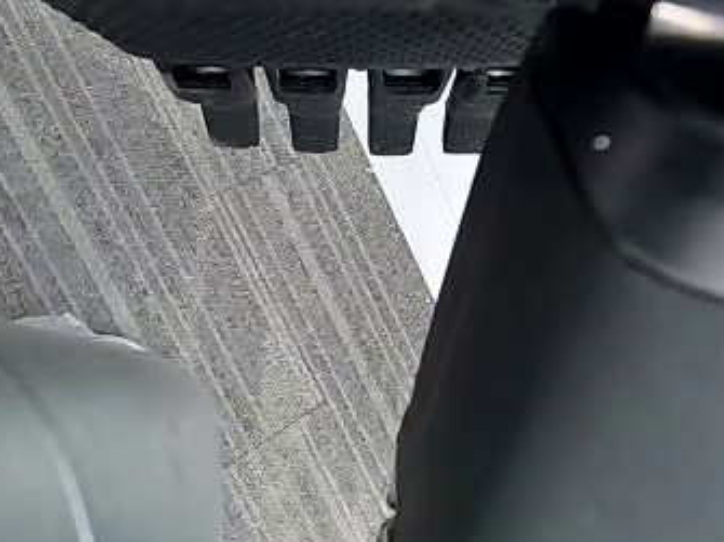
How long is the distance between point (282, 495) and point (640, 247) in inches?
23.16

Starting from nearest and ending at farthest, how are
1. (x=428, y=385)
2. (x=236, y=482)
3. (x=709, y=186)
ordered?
(x=709, y=186), (x=428, y=385), (x=236, y=482)

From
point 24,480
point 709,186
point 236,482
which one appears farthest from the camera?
point 236,482

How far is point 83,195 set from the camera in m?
0.536

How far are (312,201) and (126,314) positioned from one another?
0.647ft

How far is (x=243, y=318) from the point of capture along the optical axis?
58.3 cm

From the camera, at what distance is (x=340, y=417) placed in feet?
2.023

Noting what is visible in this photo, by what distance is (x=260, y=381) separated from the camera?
1.925 feet

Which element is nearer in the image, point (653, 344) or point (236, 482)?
point (653, 344)

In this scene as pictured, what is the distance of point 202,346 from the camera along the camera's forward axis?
1.856 feet

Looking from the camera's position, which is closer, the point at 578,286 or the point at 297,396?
the point at 578,286

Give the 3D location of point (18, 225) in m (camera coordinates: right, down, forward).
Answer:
(-0.275, -0.037, 0.517)

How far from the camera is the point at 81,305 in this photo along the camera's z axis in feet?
1.749

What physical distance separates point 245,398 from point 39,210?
23.3 cm

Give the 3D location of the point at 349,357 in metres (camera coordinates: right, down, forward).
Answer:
(-0.012, 0.083, 0.624)

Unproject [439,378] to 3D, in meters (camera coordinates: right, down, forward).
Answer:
(0.007, 0.010, 0.060)

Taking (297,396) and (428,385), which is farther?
(297,396)

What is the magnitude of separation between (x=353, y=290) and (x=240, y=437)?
172 millimetres

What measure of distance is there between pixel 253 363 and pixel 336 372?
81mm

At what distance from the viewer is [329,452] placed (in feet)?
2.000

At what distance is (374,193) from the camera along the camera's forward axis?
0.647m

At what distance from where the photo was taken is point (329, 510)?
1.989 ft

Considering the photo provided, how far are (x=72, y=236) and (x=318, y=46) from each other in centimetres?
50.6
